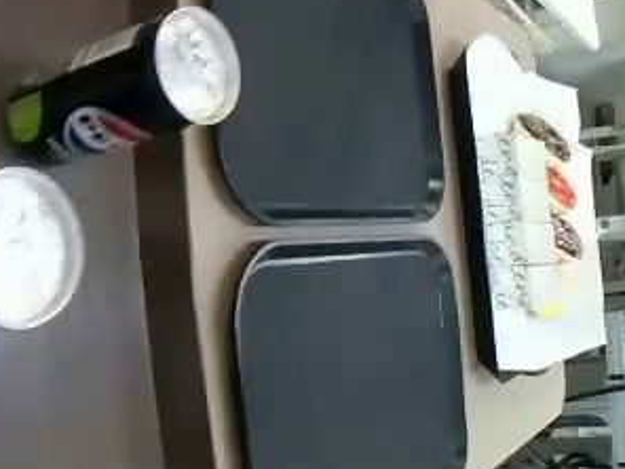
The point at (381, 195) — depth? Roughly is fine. 69 centimeters
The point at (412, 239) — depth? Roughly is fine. 72 centimeters
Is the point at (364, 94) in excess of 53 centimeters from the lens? yes
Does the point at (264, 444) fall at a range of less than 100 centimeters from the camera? yes
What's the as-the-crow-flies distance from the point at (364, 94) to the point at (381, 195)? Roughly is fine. 9 centimeters
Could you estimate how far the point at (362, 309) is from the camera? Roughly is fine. 64 centimeters
